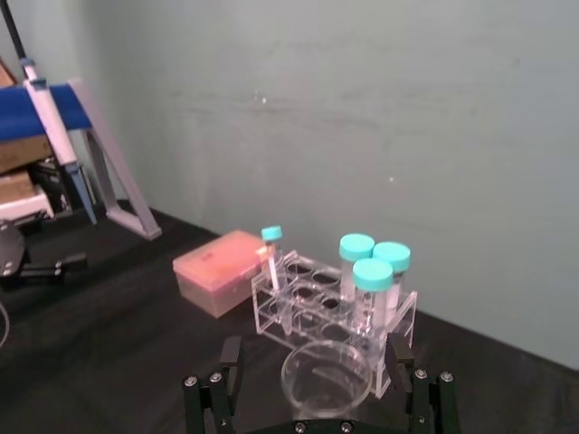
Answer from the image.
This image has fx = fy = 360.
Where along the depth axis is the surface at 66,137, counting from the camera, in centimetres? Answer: 52.1 cm
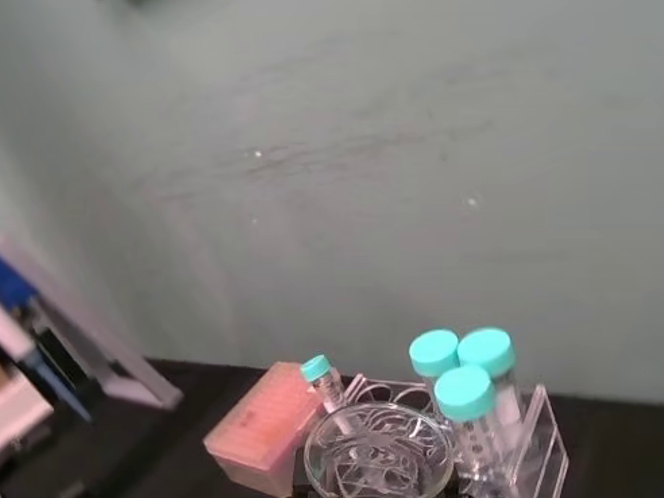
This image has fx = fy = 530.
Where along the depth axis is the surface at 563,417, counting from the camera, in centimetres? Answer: 42.6 cm
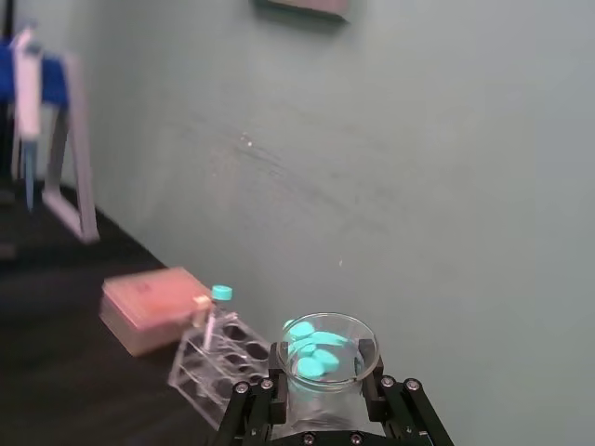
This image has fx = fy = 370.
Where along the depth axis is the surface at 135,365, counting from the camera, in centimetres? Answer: 43.2 cm
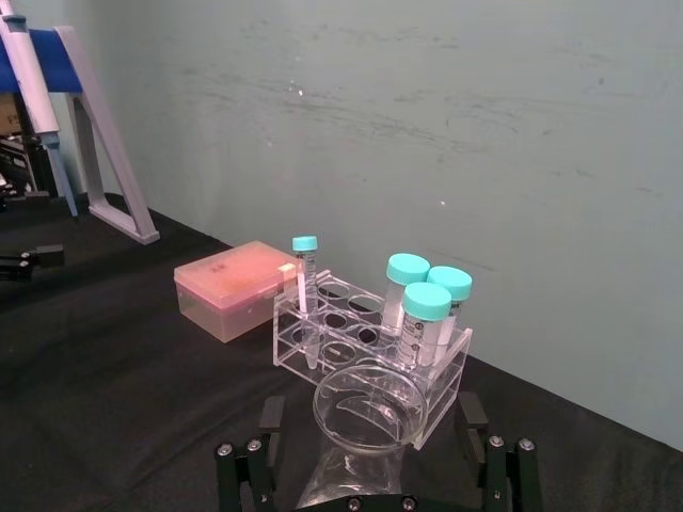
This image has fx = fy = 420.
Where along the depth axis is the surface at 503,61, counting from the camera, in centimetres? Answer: 57.3 cm
